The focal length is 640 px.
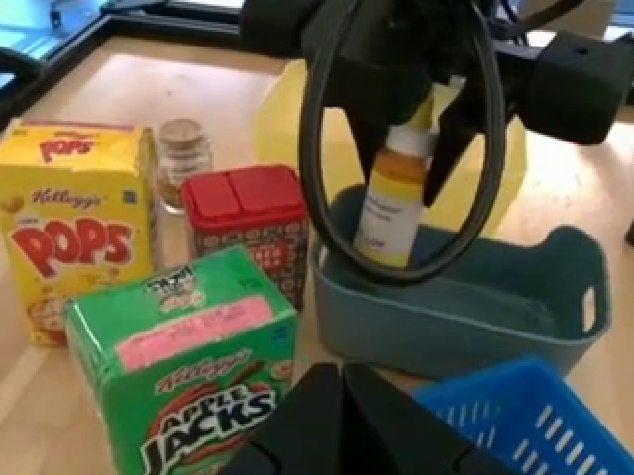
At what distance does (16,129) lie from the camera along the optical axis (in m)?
0.296

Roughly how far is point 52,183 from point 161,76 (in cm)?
37.8

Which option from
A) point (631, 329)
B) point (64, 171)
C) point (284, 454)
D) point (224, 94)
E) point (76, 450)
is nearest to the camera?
point (284, 454)

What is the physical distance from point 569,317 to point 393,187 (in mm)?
128

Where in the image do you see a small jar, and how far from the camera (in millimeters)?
(185, 153), 438 millimeters

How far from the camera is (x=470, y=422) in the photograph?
30.1 centimetres

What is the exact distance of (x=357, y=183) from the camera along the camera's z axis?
438 mm

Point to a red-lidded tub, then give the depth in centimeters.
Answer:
[246, 214], 33.6 centimeters

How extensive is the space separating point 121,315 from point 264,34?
181mm

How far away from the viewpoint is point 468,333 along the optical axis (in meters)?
0.330

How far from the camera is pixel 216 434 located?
0.245 m

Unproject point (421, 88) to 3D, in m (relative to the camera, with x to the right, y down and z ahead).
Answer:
(0.040, -0.058, 0.258)

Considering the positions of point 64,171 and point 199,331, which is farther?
point 64,171

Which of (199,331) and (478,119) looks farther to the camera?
(478,119)

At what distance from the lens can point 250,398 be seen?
0.243 m

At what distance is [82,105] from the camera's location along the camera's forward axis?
1.902 ft

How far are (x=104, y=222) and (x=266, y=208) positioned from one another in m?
0.084

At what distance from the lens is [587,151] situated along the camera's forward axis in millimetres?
582

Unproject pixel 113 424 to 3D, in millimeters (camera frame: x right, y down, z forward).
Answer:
(-69, 64, 210)
